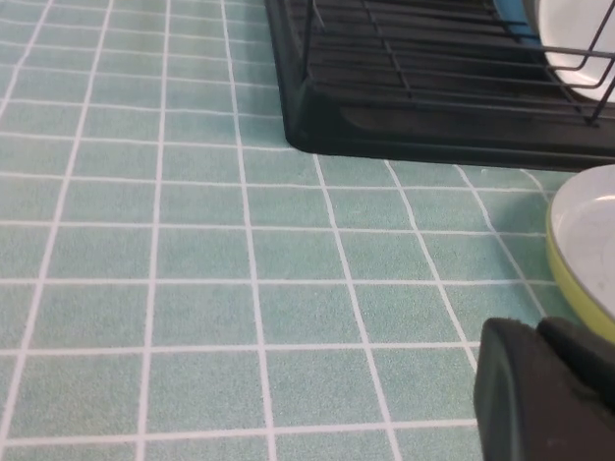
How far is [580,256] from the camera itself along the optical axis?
0.339 metres

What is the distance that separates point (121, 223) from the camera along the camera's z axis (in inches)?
12.98

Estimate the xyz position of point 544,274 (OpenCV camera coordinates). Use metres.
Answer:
(0.131, 0.025, 0.333)

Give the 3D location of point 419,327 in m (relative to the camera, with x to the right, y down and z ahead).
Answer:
(0.055, 0.048, 0.292)

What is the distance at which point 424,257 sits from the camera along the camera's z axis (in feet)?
1.097

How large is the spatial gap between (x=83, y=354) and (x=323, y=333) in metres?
0.109

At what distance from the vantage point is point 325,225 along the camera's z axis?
0.347 m

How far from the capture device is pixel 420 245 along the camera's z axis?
0.342 m

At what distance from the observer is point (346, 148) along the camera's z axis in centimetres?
40.5

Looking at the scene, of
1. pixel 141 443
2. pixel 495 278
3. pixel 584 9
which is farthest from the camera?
pixel 584 9

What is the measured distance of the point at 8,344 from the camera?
0.856 ft

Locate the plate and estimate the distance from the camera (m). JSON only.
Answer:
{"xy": [593, 229], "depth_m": 0.357}

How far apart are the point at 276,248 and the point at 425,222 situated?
0.095 meters

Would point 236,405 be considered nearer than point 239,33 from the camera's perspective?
Yes

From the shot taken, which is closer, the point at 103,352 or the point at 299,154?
the point at 103,352

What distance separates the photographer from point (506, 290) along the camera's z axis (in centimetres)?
31.8

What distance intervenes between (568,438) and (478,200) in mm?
321
